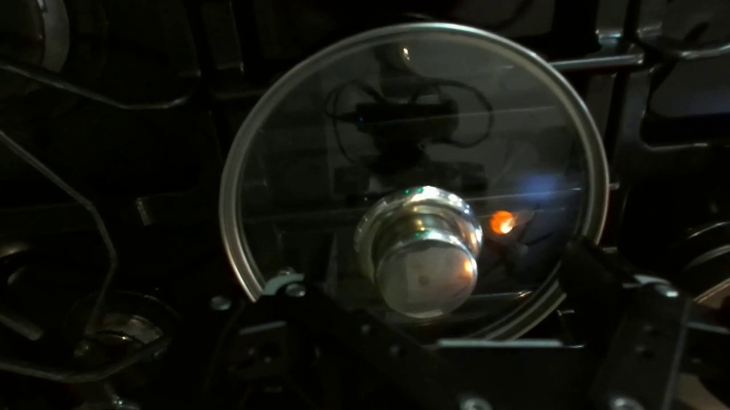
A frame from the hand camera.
1. How far from the camera would you say the spot at (101, 23) is? Answer in a sentence.
The z-distance from the camera to the spot at (101, 23) is 220 millimeters.
2. Depth reading at the spot at (113, 124)? Answer in a sentence.
Seen from the camera, the spot at (113, 124) lies at a depth of 243 millimeters.
3. At what distance from the camera does the shiny silver knob located at (426, 278) appear? Answer in a sentence.
Looking through the camera, the shiny silver knob located at (426, 278) is about 177 millimeters away.
4. If you stretched a string from the shiny silver knob located at (426, 278) straight to the spot at (574, 389), how long would it be? Answer in a sentence.
Going straight from the shiny silver knob located at (426, 278) to the spot at (574, 389) covers 96 millimeters.
5. Distance of the spot at (624, 145) from camera < 100 millimeters? Yes or no?
No.
6. how far is it the spot at (113, 124) to the spot at (624, 145)
Answer in a sentence.
distance from the spot at (113, 124) to the spot at (624, 145) is roughly 293 millimeters
7. camera distance: the spot at (574, 389) less than the spot at (518, 167)? Yes or no?
Yes.
8. How far does the spot at (492, 44) lie from the point of view of this shot? Answer in a sentence.
From where the picture was taken, the spot at (492, 44) is about 171 millimeters away.
